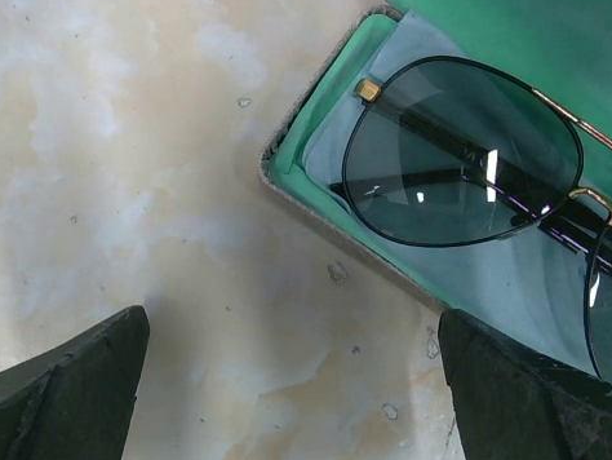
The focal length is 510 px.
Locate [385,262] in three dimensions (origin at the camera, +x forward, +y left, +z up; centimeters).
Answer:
(14.7, -2.3, -1.0)

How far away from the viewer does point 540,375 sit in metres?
0.094

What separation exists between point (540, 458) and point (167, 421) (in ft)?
0.345

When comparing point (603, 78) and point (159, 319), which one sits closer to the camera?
point (603, 78)

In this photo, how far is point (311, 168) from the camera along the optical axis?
0.508 ft

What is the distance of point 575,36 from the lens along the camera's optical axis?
12.3 centimetres

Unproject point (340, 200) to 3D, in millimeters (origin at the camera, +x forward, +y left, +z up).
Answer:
(153, -10, 9)

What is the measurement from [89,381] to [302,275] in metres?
0.072

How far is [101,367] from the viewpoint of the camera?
0.371 feet

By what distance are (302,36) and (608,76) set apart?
0.292ft

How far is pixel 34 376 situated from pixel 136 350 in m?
0.046

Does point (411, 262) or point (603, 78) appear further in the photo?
point (411, 262)

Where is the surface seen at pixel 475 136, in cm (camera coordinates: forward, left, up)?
(14.9, -4.9, 2.7)

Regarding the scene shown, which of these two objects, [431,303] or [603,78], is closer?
[603,78]

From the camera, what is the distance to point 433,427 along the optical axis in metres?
0.160

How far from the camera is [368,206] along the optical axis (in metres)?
0.153

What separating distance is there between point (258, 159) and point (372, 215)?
0.040 metres

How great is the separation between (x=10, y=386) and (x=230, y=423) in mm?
78

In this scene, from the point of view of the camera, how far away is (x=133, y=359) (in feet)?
0.447

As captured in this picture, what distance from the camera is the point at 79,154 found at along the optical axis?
0.154 metres

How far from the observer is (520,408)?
0.315 feet
